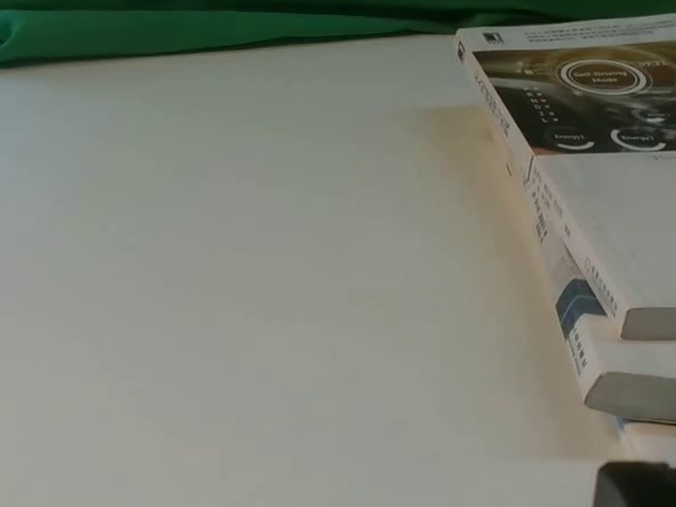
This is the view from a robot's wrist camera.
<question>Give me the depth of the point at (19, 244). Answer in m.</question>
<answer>It's 0.406 m away.</answer>
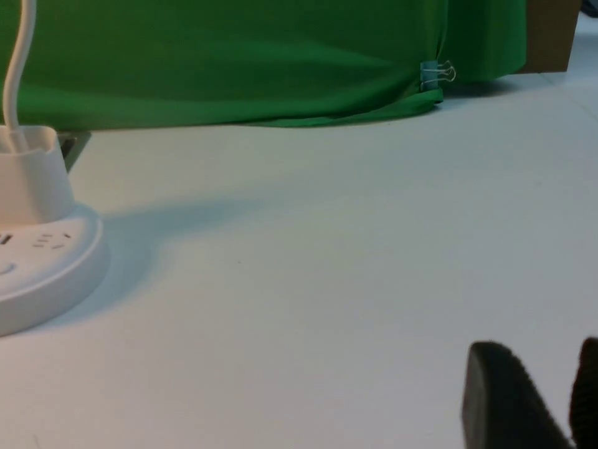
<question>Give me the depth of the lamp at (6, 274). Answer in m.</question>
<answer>It's 0.375 m away.</answer>
